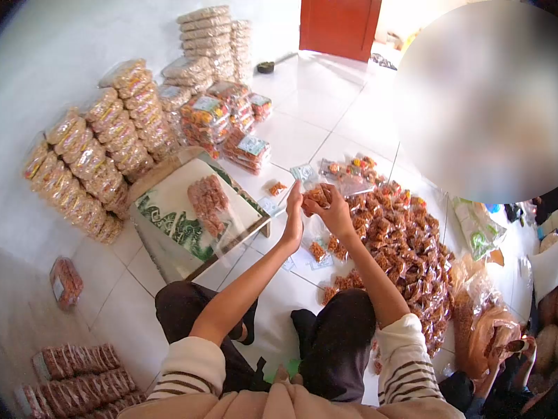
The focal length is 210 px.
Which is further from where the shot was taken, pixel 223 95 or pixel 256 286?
pixel 223 95

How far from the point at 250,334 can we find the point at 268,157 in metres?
0.72

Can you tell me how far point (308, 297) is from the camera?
0.71 m

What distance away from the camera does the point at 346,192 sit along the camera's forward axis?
0.91 meters

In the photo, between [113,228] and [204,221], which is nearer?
[204,221]

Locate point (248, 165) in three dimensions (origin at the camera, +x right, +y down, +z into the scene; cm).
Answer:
(-13.4, -19.7, 94.4)

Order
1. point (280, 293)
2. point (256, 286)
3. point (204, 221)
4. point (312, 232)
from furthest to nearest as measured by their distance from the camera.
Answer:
1. point (312, 232)
2. point (280, 293)
3. point (204, 221)
4. point (256, 286)

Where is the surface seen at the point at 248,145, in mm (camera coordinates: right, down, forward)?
(-130, -274, 881)

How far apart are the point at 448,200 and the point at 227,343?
127.2cm

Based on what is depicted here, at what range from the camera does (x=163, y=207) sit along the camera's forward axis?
0.68m

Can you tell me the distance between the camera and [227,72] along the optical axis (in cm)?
95.9

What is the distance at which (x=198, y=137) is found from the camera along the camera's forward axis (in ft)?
3.04

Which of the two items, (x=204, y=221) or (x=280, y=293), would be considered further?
(x=280, y=293)

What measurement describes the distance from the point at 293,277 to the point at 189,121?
2.631ft

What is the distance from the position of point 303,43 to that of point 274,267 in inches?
71.79

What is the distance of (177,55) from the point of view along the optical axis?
2.874 feet

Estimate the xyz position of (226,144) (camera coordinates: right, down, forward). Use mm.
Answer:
(-231, -285, 893)

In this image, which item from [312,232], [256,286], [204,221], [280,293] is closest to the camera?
[256,286]

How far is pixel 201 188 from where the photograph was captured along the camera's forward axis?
0.68 metres

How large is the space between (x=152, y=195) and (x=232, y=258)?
39.2 centimetres

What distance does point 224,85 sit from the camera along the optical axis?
3.064 feet

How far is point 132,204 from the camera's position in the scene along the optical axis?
0.67 meters

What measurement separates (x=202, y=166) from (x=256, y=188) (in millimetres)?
284
